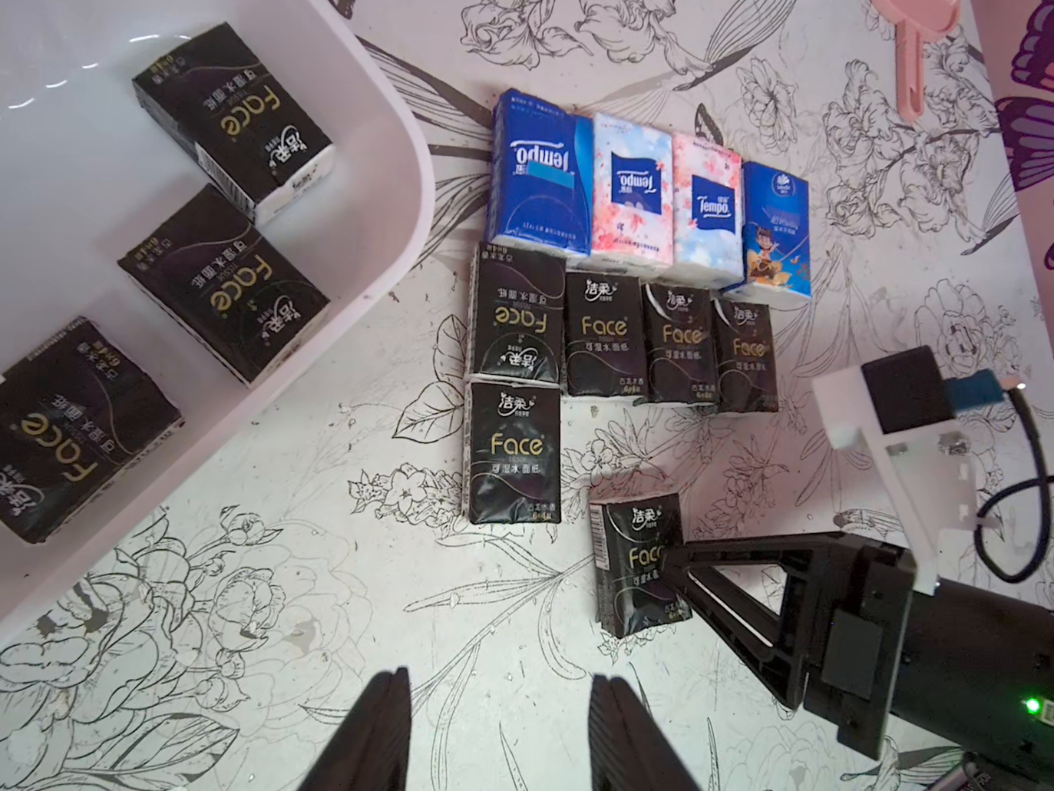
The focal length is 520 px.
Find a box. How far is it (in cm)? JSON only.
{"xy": [213, 95], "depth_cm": 20.8}
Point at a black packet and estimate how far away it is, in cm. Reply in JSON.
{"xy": [38, 441], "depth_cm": 17.8}
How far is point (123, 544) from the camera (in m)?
0.206
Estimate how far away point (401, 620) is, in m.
0.241
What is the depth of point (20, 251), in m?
0.201
